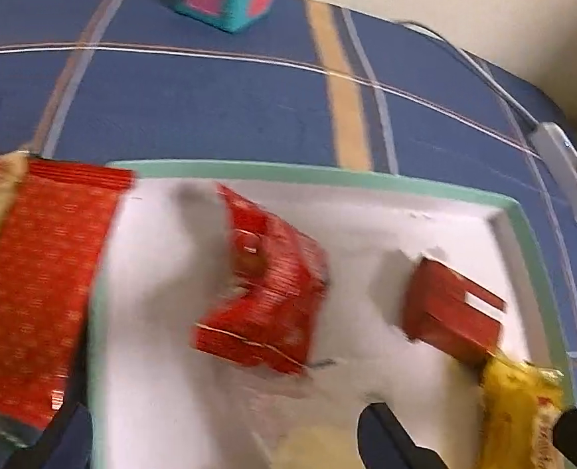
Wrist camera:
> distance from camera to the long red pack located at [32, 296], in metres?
The long red pack located at [32, 296] sits about 0.146 m away.
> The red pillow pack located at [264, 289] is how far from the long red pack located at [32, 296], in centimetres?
My estimate is 9.9 cm.
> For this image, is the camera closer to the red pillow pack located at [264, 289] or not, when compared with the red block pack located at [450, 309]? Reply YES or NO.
YES
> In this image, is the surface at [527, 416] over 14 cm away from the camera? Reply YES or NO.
YES
